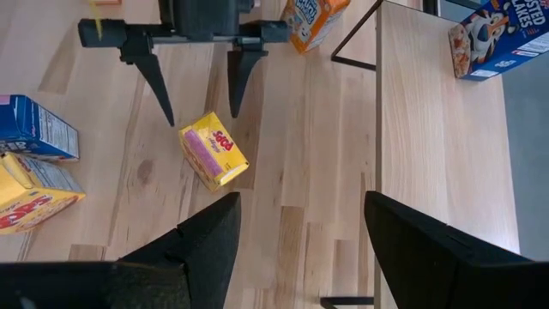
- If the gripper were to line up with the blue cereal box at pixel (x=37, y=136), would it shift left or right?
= left
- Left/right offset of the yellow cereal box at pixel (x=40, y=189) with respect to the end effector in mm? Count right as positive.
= -233
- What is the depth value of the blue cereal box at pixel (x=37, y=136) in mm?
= 263
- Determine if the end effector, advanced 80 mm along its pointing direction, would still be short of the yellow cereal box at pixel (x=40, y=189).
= Yes
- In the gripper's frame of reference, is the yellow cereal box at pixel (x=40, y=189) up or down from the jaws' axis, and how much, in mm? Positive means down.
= 64
